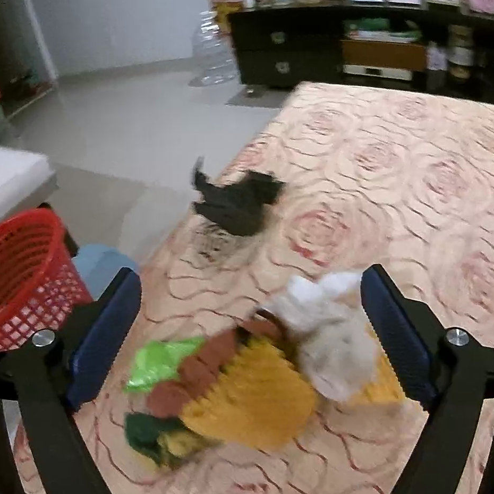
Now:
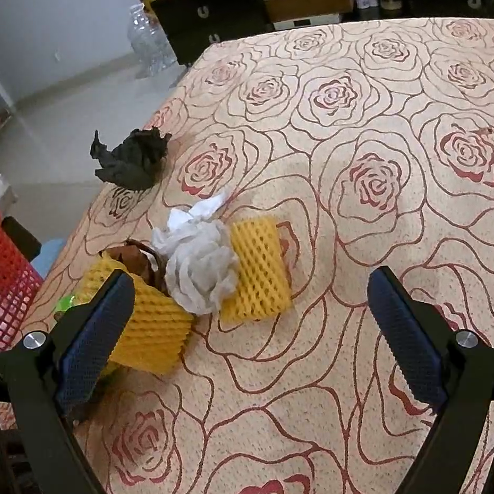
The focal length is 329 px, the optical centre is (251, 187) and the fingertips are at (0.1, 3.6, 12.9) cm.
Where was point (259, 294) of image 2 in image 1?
[393, 383]
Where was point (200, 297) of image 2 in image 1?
[346, 387]
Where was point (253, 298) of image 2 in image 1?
[385, 387]
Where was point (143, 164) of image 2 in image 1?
[254, 212]
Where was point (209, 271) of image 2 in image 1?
[361, 363]
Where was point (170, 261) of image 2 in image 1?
[314, 343]
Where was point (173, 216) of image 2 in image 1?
[299, 284]
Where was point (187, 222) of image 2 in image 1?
[325, 299]
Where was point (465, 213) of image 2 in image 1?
out of view
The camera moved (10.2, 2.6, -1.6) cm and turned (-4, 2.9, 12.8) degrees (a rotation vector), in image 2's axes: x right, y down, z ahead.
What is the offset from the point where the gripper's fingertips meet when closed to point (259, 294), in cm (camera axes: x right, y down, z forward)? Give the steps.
In image 1: (393, 383)
Lens distortion: too large to triangulate
Depth: about 20.2 cm
Right of the camera: about 0.5 cm
Down from the camera: about 6.8 cm
From the fingertips = (right, down, depth) - fingertips = (0.5, 6.8, 20.2) - (0.1, 3.6, 12.9) = (0.4, 3.2, 7.3) cm
Between the fingers? no
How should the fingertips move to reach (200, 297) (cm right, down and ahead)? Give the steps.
In image 1: (346, 387)
Lens distortion: too large to triangulate
Depth: about 19.1 cm
Right of the camera: about -3.1 cm
Down from the camera: about 6.7 cm
From the fingertips = (right, down, depth) - fingertips = (-3.1, 6.7, 19.1) - (0.1, 3.6, 12.9) = (-3.2, 3.1, 6.2) cm
Between the fingers? no
